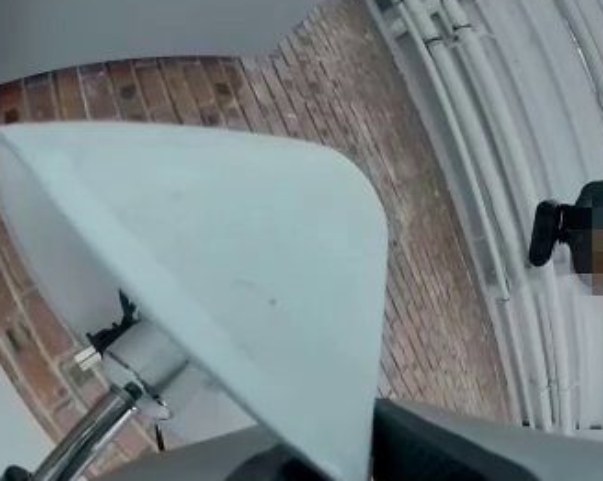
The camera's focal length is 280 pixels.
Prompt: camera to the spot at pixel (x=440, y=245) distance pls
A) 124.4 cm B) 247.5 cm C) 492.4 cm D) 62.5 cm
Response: A)

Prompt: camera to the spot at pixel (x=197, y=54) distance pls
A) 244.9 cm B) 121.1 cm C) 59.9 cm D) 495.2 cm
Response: C)

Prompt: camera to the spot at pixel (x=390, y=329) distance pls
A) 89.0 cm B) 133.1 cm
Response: A)

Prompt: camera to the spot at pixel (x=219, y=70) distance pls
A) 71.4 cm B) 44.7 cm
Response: A)

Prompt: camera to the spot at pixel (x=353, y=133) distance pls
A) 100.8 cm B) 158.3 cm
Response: A)

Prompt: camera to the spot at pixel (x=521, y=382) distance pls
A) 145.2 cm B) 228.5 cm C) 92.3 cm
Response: A)

